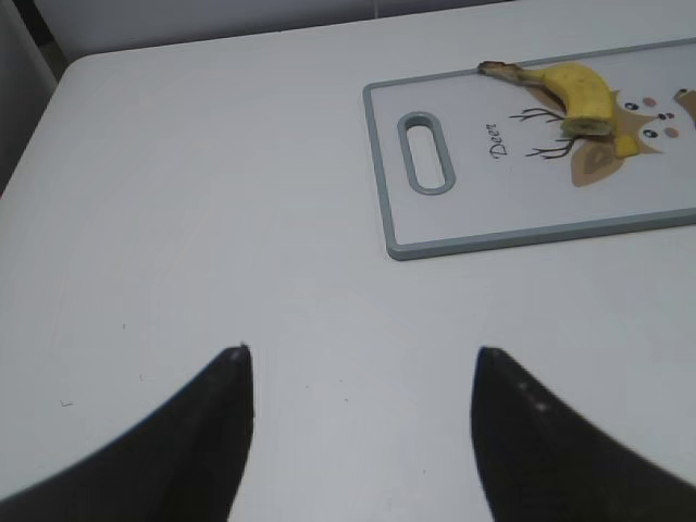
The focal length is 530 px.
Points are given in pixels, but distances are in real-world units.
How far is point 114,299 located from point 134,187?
12.7 cm

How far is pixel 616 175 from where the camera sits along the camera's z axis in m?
0.437

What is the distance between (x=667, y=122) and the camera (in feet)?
1.537

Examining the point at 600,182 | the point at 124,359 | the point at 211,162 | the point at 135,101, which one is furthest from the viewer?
the point at 135,101

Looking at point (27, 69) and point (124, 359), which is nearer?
point (124, 359)

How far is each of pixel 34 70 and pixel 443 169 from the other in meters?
0.526

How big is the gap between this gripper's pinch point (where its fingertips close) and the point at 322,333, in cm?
26.4

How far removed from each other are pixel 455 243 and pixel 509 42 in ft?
0.945

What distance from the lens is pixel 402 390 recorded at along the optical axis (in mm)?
347

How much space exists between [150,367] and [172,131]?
0.269 metres

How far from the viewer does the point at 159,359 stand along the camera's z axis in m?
0.384

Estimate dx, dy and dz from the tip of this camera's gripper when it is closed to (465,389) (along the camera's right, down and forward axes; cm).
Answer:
(7.1, 6.1, 22.3)

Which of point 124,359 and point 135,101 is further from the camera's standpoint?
point 135,101

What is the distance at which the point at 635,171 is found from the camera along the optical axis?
438mm

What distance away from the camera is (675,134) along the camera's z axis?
45.8 cm

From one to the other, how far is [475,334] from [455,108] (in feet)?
0.801

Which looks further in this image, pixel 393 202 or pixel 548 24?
pixel 548 24

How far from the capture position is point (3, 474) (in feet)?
1.126

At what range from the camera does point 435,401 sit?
1.118ft

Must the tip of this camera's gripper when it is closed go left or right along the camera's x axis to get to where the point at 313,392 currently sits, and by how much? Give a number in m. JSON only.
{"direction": "left", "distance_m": 0.027}

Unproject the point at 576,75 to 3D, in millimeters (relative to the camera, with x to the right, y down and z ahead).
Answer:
(203, -151, 483)

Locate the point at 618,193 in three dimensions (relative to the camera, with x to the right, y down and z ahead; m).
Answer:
(0.211, -0.040, 0.425)

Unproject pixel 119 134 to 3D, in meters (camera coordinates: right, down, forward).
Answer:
(-0.241, -0.114, 0.557)

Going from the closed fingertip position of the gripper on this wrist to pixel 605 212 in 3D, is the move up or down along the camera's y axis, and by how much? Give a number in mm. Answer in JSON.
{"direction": "up", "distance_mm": 57}

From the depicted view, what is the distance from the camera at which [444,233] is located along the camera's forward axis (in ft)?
1.375

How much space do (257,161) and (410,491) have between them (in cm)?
32.1

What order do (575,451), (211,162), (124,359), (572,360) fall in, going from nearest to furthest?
(575,451) → (572,360) → (124,359) → (211,162)
